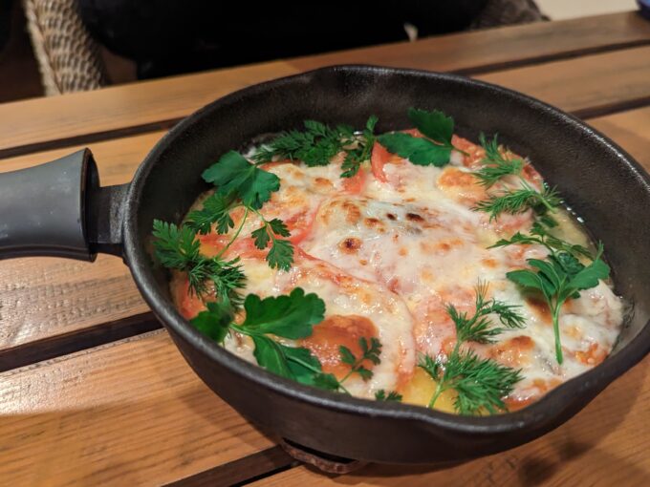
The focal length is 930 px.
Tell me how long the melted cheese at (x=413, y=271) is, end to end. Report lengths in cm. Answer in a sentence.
In real life, the melted cheese at (x=413, y=271) is about 16.4 centimeters long.
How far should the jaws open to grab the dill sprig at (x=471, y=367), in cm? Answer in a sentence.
Width-wise, the dill sprig at (x=471, y=367) comes in at 4.4 centimeters.
